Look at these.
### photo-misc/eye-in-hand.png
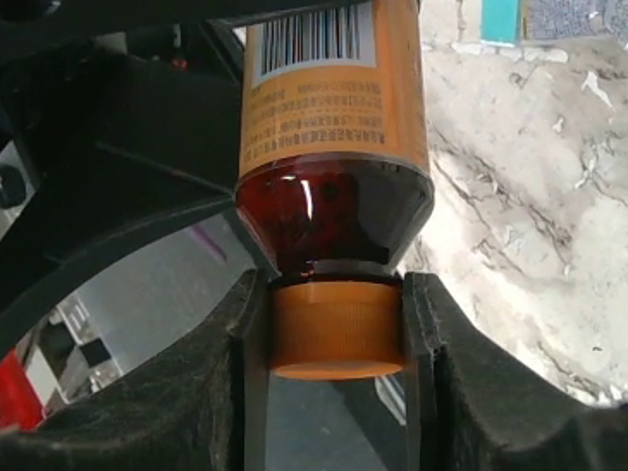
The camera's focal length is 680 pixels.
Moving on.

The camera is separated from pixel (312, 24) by 14.5 cm.
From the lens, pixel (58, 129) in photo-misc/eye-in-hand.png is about 19.3 cm away.
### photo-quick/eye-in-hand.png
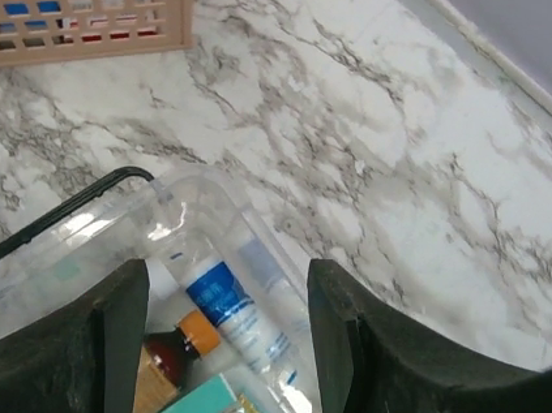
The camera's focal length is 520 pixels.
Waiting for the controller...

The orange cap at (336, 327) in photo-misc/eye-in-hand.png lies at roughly 11.8 cm from the camera.
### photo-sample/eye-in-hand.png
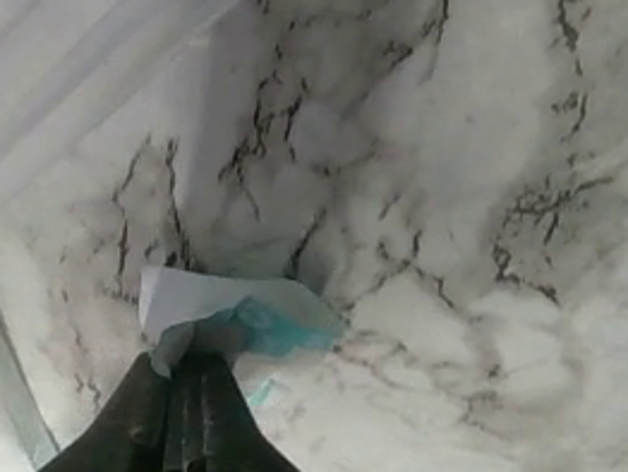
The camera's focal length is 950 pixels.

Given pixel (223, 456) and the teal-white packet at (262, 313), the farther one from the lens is the teal-white packet at (262, 313).
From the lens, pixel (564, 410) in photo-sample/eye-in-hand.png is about 15.8 cm away.
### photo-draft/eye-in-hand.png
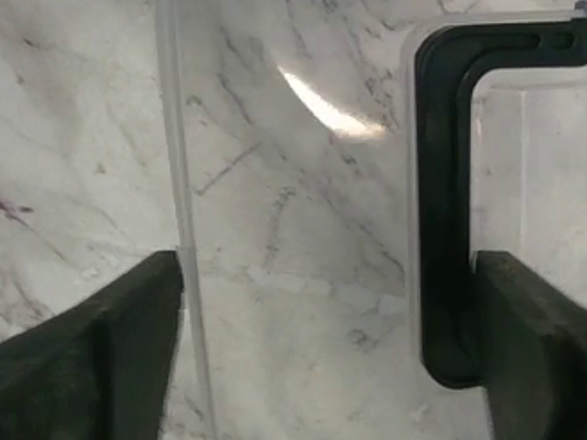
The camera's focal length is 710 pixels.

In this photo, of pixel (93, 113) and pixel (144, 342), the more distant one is pixel (93, 113).
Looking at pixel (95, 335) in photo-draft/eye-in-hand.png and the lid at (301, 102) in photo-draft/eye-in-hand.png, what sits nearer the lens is pixel (95, 335) in photo-draft/eye-in-hand.png.
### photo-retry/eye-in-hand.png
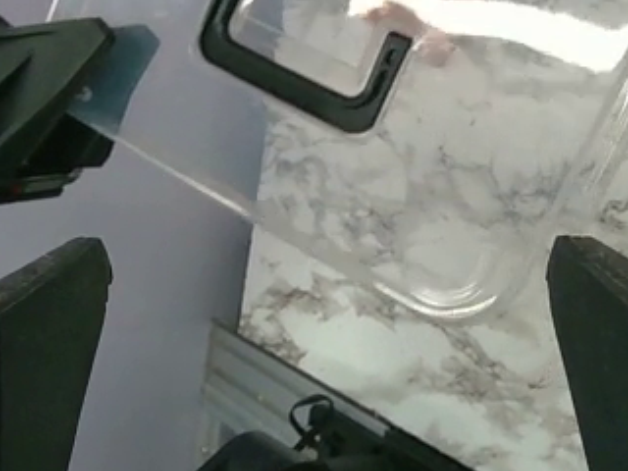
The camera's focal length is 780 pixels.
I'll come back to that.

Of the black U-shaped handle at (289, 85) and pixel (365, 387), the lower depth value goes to the black U-shaped handle at (289, 85).
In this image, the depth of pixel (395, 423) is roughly 61.8 cm.
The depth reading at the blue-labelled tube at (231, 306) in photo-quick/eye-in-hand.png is 33.4 cm.
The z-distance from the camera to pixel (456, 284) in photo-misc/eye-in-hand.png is 38.5 cm.
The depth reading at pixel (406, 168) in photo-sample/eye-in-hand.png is 11.9 cm.
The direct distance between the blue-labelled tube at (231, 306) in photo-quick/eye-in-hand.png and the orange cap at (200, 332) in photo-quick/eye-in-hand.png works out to 2.6 cm.
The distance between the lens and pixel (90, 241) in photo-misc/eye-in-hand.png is 18.2 cm.
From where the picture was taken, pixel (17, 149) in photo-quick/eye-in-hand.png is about 36.9 cm away.
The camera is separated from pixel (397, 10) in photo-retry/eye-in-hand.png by 26.7 cm.
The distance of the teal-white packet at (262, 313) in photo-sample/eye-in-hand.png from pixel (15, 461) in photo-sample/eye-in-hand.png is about 8.3 cm.
